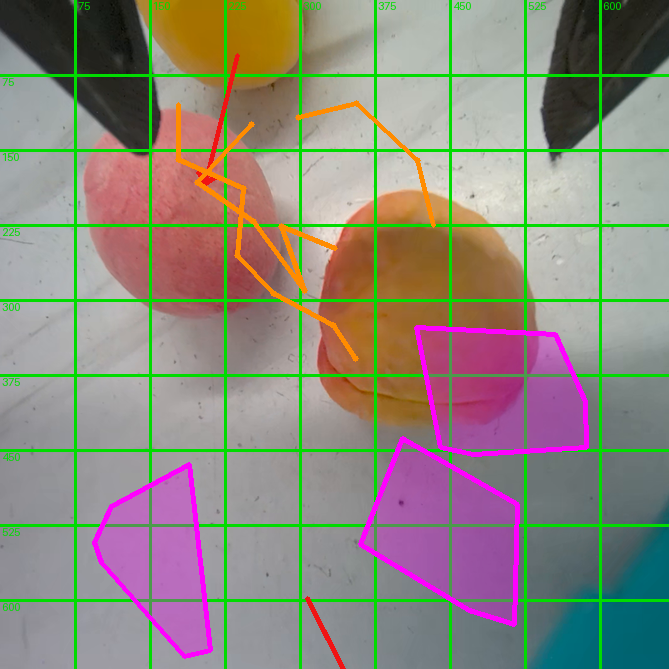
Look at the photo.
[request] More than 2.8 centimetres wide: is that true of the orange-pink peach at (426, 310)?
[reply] yes
